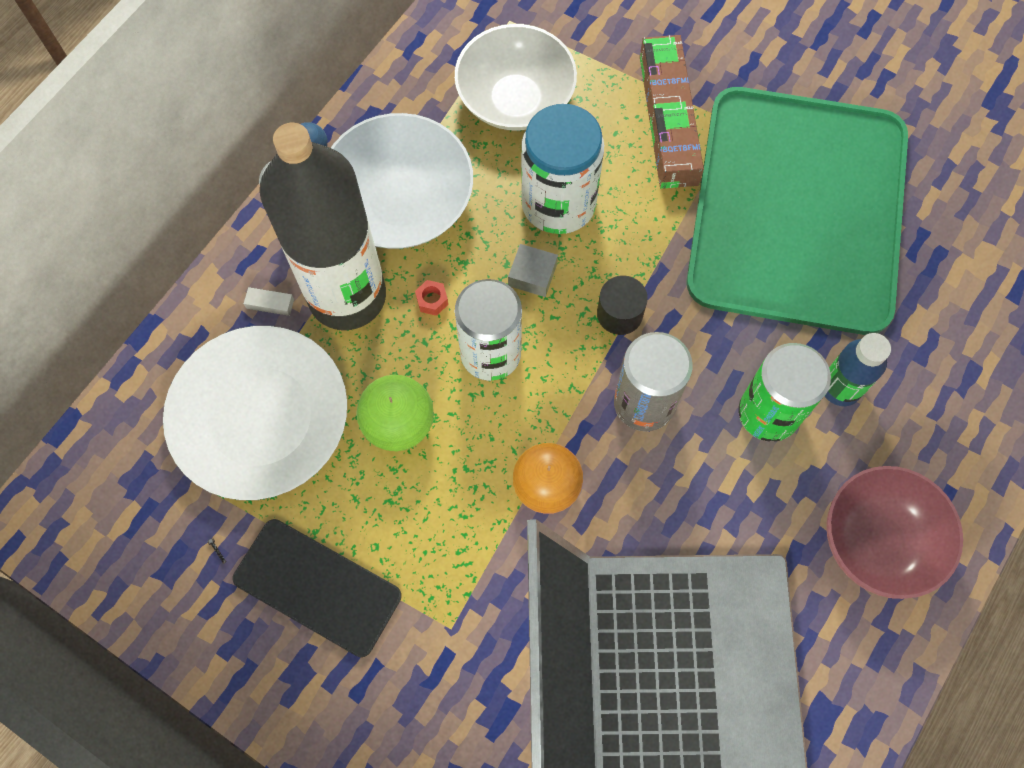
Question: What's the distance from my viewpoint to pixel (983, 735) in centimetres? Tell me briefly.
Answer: Estimated at 175.8 cm.

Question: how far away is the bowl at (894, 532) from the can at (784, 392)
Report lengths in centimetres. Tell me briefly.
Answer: I'd say 20.8 cm.

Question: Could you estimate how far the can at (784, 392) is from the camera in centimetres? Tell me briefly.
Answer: Depth: 100.9 cm.

